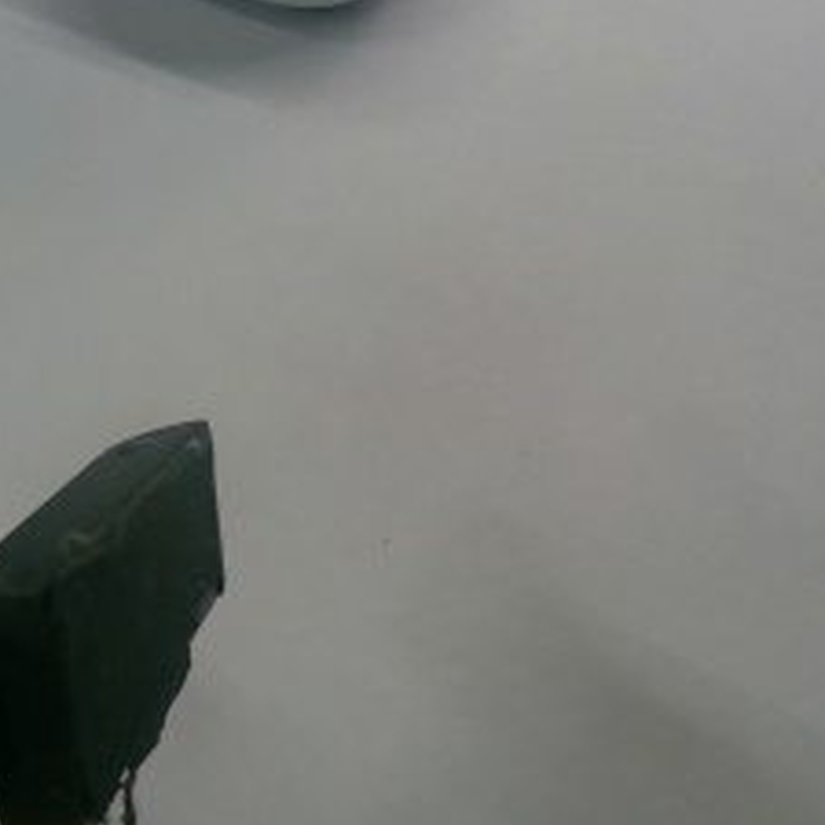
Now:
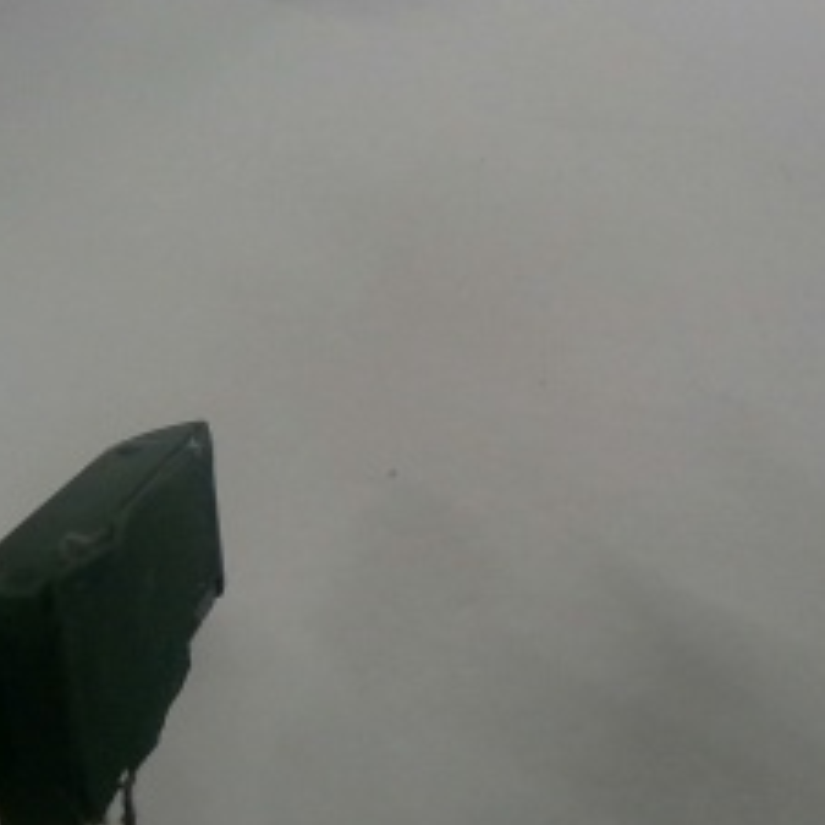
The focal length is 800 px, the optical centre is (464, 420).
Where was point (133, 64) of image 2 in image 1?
[147, 172]
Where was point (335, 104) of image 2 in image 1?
[329, 201]
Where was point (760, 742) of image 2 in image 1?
[727, 785]
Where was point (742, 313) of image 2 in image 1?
[706, 380]
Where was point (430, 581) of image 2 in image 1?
[417, 639]
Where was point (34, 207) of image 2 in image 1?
[58, 306]
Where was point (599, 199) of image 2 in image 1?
[571, 279]
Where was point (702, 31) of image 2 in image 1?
[666, 118]
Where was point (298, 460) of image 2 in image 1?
[296, 530]
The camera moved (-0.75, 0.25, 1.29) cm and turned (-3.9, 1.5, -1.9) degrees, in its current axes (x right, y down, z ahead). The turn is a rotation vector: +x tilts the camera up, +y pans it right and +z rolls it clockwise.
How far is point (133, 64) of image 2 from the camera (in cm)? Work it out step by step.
Match in image 1: (147, 172)
Lens distortion: small
Without the rotation = (147, 172) rotated by (3.9, -1.5, 1.9) degrees = (124, 97)
Disparity in y = 97 - 64 = 33 px
Pixels from centre = 97 - 420 = -323 px
Depth = (focal length * move down - pixels from centre * move ahead) / disparity = (800 * 0.25 - (-323) * 1.29) / 33 = (200 - (-416.67)) / 33 = 616.67 / 33 = 18.7 cm
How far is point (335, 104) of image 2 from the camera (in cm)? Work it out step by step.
Match in image 1: (329, 201)
Lens distortion: small
Without the rotation = (329, 201) rotated by (3.9, -1.5, 1.9) degrees = (313, 135)
Disparity in y = 135 - 104 = 31 px
Pixels from centre = 135 - 420 = -285 px
Depth = (focal length * move down - pixels from centre * move ahead) / disparity = (800 * 0.25 - (-285) * 1.29) / 31 = (200 - (-367.65)) / 31 = 567.65 / 31 = 18.3 cm
